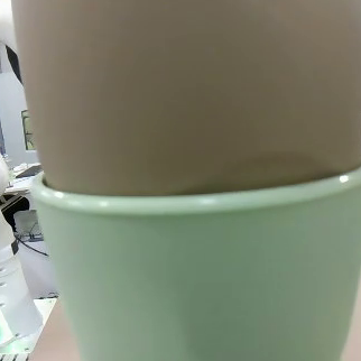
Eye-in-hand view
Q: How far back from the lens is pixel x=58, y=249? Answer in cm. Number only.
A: 7.4
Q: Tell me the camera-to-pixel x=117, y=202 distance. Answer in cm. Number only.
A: 6.4
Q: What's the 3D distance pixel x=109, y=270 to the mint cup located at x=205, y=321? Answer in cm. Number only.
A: 1.9
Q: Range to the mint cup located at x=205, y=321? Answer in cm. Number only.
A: 6.6
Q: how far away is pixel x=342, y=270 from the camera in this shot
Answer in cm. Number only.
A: 7.0
